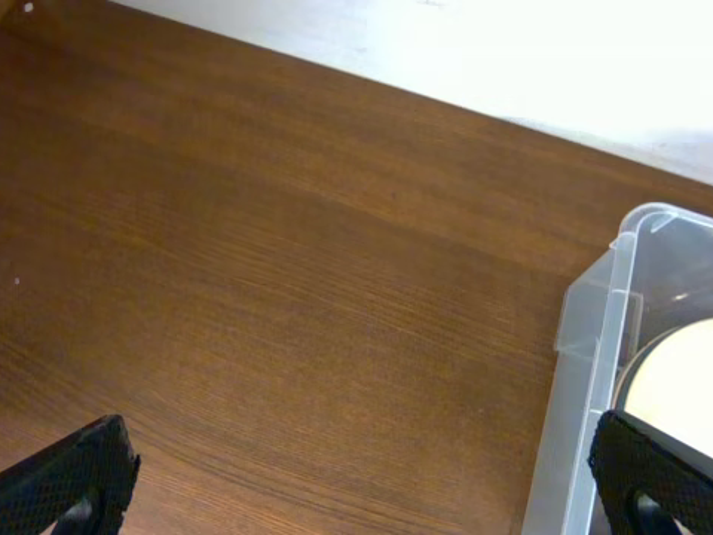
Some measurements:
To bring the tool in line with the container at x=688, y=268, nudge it right.
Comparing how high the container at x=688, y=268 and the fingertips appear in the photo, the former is higher.
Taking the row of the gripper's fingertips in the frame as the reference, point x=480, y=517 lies below it.
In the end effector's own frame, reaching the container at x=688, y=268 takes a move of 25.3 cm right, 9.4 cm down and 27.0 cm forward.
